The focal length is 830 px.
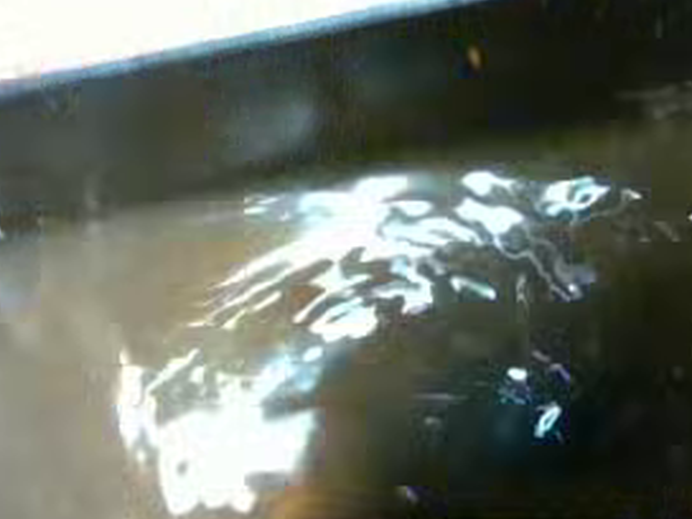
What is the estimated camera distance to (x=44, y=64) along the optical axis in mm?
117

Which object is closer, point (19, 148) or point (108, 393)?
point (19, 148)

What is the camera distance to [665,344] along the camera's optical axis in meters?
0.091

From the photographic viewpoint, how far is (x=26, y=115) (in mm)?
75

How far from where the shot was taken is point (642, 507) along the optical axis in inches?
3.58

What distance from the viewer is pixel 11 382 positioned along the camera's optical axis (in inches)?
4.54

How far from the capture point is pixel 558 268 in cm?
9.6

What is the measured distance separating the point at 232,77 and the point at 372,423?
0.154 ft

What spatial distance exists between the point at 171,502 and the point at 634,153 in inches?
2.85

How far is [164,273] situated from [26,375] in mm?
23

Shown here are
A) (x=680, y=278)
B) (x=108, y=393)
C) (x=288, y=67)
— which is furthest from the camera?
(x=108, y=393)

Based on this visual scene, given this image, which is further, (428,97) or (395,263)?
(395,263)

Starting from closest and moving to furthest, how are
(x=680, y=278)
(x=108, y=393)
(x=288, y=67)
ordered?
(x=288, y=67), (x=680, y=278), (x=108, y=393)

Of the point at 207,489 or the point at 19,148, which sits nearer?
the point at 19,148

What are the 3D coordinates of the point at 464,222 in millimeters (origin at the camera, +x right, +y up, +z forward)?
(14, 4, 99)

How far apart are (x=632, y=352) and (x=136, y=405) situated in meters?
0.062

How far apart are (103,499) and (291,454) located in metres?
0.026

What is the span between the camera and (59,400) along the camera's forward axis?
0.114 m

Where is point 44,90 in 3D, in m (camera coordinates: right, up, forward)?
(-0.023, 0.013, 0.071)

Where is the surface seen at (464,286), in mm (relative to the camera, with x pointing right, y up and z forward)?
(14, -3, 98)

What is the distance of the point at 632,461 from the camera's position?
3.58 inches

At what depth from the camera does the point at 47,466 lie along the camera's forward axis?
0.115 m
